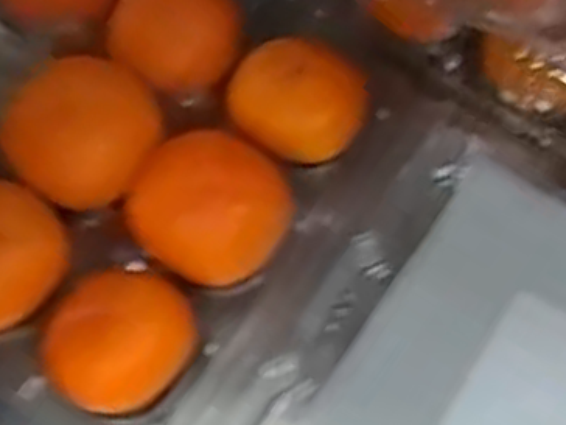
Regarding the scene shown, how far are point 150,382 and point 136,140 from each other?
0.09 m

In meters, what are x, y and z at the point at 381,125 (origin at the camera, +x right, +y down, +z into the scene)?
(0.044, -0.038, 0.451)

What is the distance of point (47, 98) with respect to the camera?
414 millimetres

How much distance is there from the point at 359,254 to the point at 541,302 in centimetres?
8.2

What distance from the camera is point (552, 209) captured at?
0.43m

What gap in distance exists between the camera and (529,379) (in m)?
0.41

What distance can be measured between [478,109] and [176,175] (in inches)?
5.47

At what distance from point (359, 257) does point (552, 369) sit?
0.306ft

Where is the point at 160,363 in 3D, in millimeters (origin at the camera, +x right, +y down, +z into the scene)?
(-45, 57, 384)

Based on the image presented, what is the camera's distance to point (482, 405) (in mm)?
408

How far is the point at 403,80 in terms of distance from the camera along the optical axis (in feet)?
1.50

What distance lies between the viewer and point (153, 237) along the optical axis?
40.3 cm

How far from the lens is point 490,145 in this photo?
1.463 feet

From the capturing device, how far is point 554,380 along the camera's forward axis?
408 millimetres

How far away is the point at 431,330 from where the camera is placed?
0.43 m

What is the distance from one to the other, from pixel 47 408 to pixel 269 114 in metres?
0.15

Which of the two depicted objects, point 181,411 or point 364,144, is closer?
point 181,411

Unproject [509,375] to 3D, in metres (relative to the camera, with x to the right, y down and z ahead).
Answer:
(0.094, 0.068, 0.413)

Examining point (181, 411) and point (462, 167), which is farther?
point (462, 167)

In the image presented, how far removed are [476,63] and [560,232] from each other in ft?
0.29
